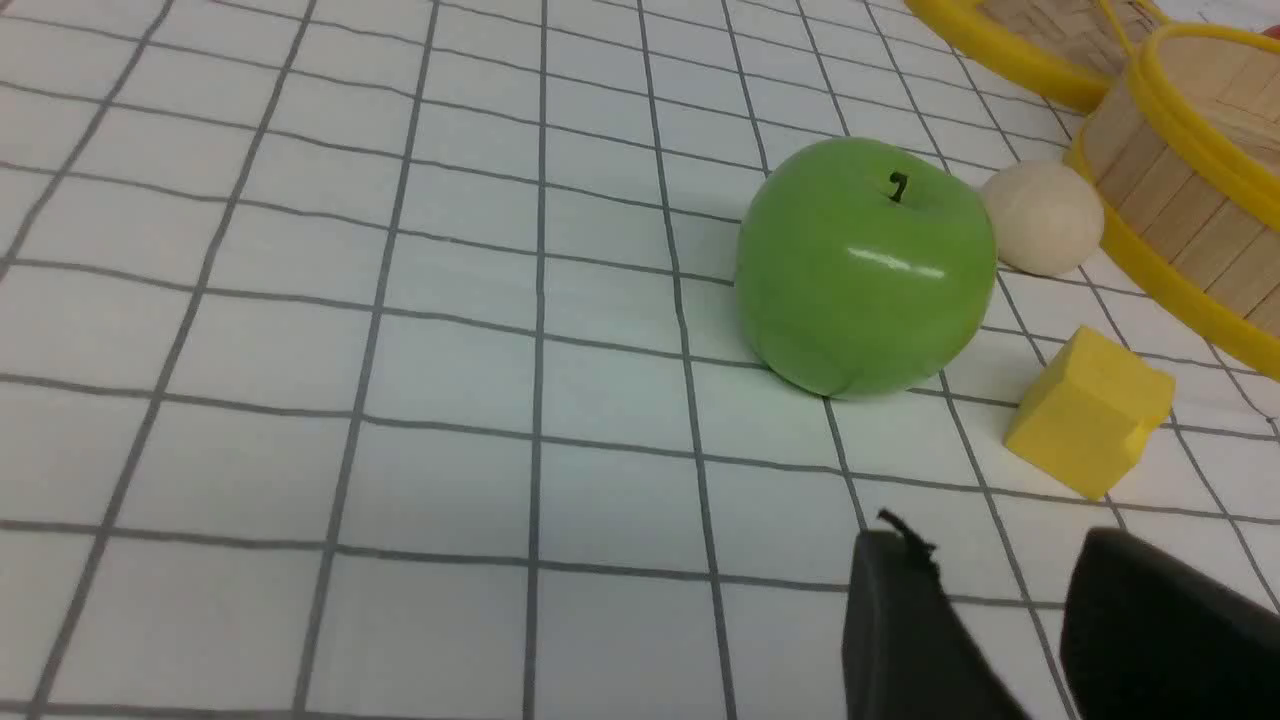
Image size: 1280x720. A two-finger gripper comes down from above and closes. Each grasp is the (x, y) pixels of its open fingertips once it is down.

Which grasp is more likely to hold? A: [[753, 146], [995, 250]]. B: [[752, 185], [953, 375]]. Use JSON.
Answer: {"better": "B", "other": "slips"}

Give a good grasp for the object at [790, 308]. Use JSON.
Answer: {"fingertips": [[732, 201], [991, 344]]}

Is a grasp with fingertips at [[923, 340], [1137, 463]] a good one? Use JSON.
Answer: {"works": false, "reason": "blocked"}

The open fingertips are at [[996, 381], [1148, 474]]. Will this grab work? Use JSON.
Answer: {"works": true}

